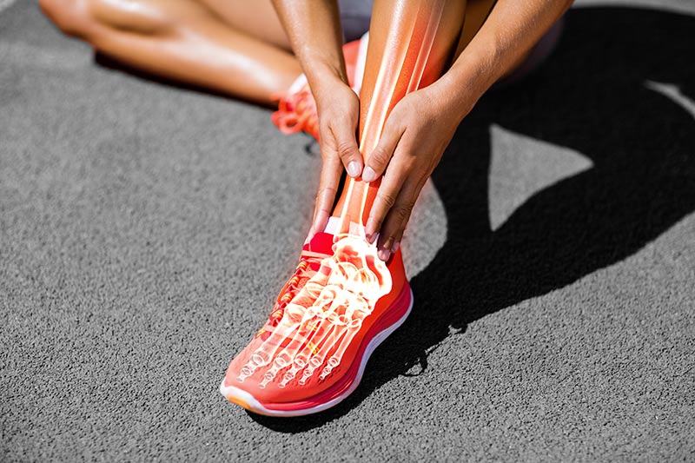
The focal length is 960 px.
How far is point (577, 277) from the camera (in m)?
1.14
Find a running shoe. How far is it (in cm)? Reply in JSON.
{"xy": [321, 328], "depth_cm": 100.3}
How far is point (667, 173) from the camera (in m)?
1.29
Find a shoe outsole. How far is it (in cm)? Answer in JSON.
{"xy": [317, 408], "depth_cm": 98.6}
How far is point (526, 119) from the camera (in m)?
1.39
